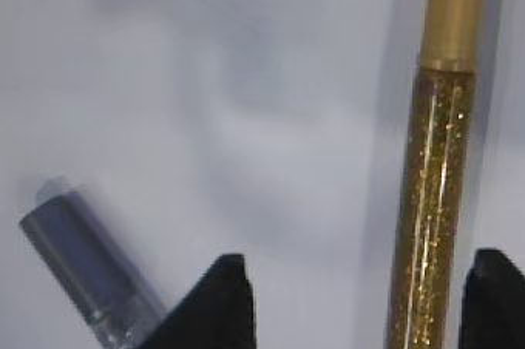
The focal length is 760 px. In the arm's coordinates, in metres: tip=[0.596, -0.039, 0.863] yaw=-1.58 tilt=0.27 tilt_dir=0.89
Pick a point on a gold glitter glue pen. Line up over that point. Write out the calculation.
Gold glitter glue pen: at (431, 196)
Where the gripper would land: (402, 163)
Error right in the image: about 0.007 m
Error up in the image: about -0.007 m
Image right, in the arm's axes = (cos(yaw), sin(yaw)) = (cos(-1.58), sin(-1.58)) = (-0.009, -1.000)
Image up, in the arm's axes = (-sin(yaw), cos(yaw)) = (1.000, -0.009)
Move = error right * image right + error up * image up = 0.007 * (-0.009, -1.000) + (-0.007) * (1.000, -0.009) = (-0.007, -0.007) m
Goal = tip + move = (0.596, -0.039) + (-0.007, -0.007) = (0.589, -0.046) m
Length of the move = sqrt((-0.007)^2 + (-0.007)^2) = 0.010 m
Lined up to begin with (within 0.02 m)? 0.010 < 0.02, so yes
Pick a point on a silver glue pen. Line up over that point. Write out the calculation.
Silver glue pen: at (96, 275)
Where the gripper would land: (402, 163)
Error right in the image: about -0.078 m
Error up in the image: about -0.034 m
Image right, in the arm's axes = (cos(yaw), sin(yaw)) = (cos(-1.58), sin(-1.58)) = (-0.009, -1.000)
Image up, in the arm's axes = (-sin(yaw), cos(yaw)) = (1.000, -0.009)
Move = error right * image right + error up * image up = -0.078 * (-0.009, -1.000) + (-0.034) * (1.000, -0.009) = (-0.033, 0.078) m
Goal = tip + move = (0.596, -0.039) + (-0.033, 0.078) = (0.563, 0.039) m
Length of the move = sqrt((-0.033)^2 + 0.078^2) = 0.085 m
Lined up to begin with (within 0.02 m)? 0.085 >= 0.02, so no
